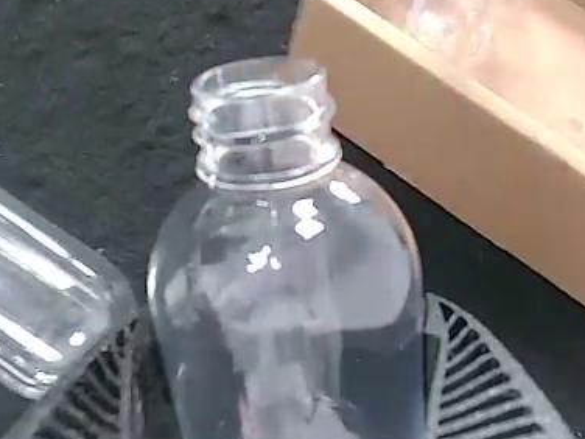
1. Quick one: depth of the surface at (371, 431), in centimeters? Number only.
11.7
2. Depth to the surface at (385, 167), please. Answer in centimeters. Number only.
26.3
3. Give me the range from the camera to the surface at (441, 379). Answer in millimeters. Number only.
108
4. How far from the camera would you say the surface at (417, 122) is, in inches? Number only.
9.5
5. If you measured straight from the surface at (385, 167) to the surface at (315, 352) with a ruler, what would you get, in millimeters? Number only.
162
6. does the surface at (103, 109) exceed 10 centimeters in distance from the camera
Yes.
